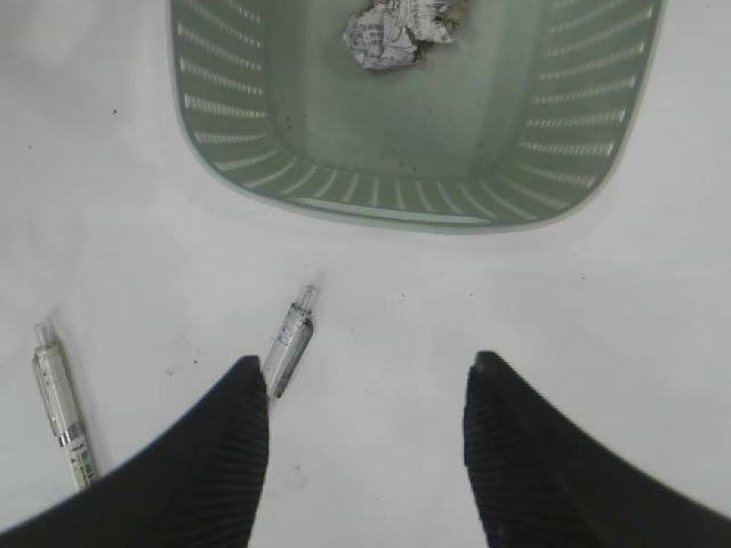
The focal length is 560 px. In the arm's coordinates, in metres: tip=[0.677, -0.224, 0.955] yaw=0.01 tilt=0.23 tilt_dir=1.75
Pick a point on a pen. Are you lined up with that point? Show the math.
Pen: pixel (49, 362)
Spot straight below the gripper: (369, 238)
Error right in the image ≈ -0.159 m
Error up in the image ≈ -0.060 m
Image right, in the arm's axes = (cos(yaw), sin(yaw)) = (cos(0.01), sin(0.01)) = (1.000, 0.010)
Image up, in the arm's axes = (-sin(yaw), cos(yaw)) = (-0.010, 1.000)
Move = error right · image right + error up · image up = -0.159 · (1.000, 0.010) + (-0.060) · (-0.010, 1.000) = (-0.158, -0.062) m
Target = tip + move = (0.677, -0.224) + (-0.158, -0.062) = (0.519, -0.286) m
Distance to move = √((-0.158)² + (-0.062)²) = 0.170 m
Lined up (within 0.02 m)? 0.170 ≥ 0.02, so no
